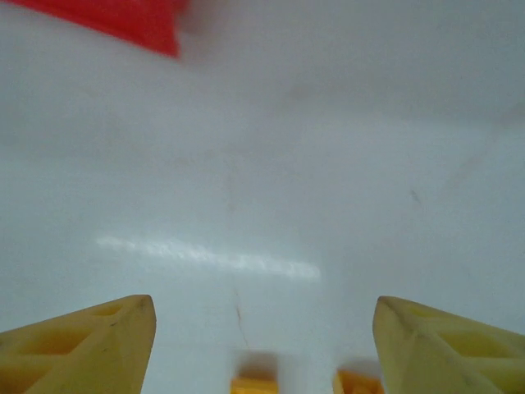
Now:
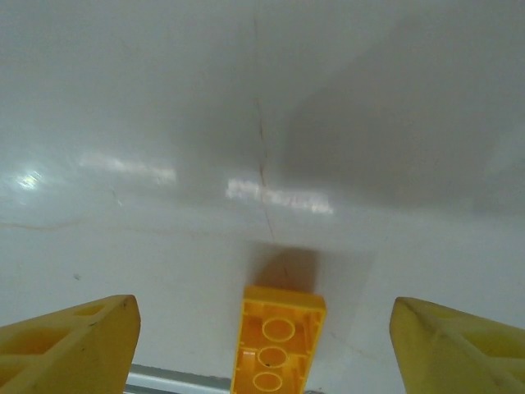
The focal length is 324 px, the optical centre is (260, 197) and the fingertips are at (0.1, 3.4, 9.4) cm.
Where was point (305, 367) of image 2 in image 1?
out of view
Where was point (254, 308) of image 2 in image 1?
[238, 392]
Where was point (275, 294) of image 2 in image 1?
[248, 385]
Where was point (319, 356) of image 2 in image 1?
out of view
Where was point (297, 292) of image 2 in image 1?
[262, 382]
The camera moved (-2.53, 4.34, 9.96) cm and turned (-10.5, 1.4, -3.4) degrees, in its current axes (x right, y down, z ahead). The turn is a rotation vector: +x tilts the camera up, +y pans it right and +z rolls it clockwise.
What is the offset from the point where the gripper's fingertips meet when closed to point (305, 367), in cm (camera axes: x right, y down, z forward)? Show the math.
In image 1: out of view, so can't triangulate
Depth by eye ≈ 13.2 cm
Right of the camera = (x - centre x) * depth / focal length = (305 - 260) * 13.2 / 324 = 1.8 cm
Down from the camera = (y - centre y) * depth / focal length = (367 - 197) * 13.2 / 324 = 6.9 cm
Offset = (right, down, depth) - fingertips = (1.8, 6.9, 13.2) - (0.1, 3.4, 9.4) = (1.7, 3.5, 3.8) cm
Between the fingers? no
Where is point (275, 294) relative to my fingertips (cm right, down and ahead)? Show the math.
In image 1: (248, 385)
Lens distortion: small
Corrected for the turn = (248, 385) rotated by (10.5, -1.4, 3.4) degrees = (233, 312)
Disparity in x = 233 - 275 = -42 px
Pixels from centre = 233 - 260 = -27 px
Depth = (focal length * move right - pixels from centre * move ahead) / disparity = (324 * (-2.53) - (-27) * 9.96) / (-42) = (-819.72 - (-268.92)) / (-42) = -550.8 / (-42) = 13.1 cm
Right of the camera = (x - centre x) * depth / focal length = (275 - 260) * 13.1 / 324 = 0.6 cm
Down from the camera = (y - centre y) * depth / focal length = (294 - 197) * 13.1 / 324 = 3.9 cm
Offset = (right, down, depth) - fingertips = (0.6, 3.9, 13.1) - (0.1, 3.4, 9.4) = (0.5, 0.5, 3.7) cm
Between the fingers? no
